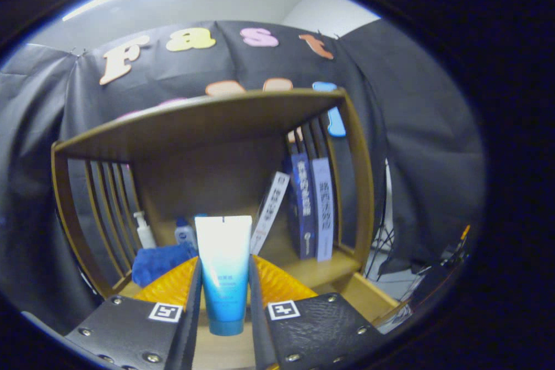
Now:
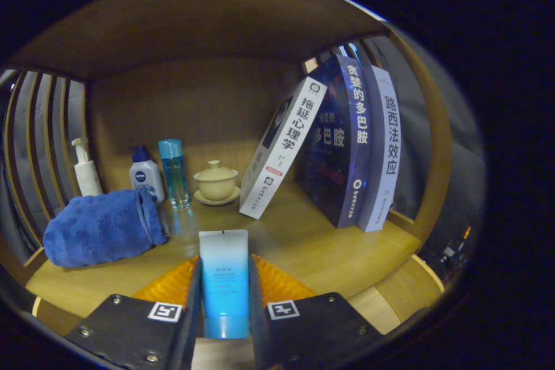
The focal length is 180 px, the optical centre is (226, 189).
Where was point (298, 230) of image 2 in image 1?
[277, 263]
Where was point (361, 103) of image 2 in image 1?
[305, 189]
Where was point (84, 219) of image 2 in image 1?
[159, 262]
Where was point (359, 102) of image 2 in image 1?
[304, 189]
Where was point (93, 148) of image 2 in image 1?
[144, 214]
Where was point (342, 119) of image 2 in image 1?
[295, 200]
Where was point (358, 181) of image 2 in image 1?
[307, 234]
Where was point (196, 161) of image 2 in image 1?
hidden
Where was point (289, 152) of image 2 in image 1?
[268, 222]
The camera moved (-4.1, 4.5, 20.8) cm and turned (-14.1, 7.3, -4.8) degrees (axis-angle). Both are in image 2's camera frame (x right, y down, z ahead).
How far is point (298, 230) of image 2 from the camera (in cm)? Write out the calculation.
Match in image 1: (277, 263)
Lens distortion: too large to triangulate
Estimated depth ≈ 22.2 cm
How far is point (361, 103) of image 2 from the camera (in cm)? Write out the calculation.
Match in image 1: (305, 189)
Lens distortion: too large to triangulate
Estimated depth ≈ 14.3 cm
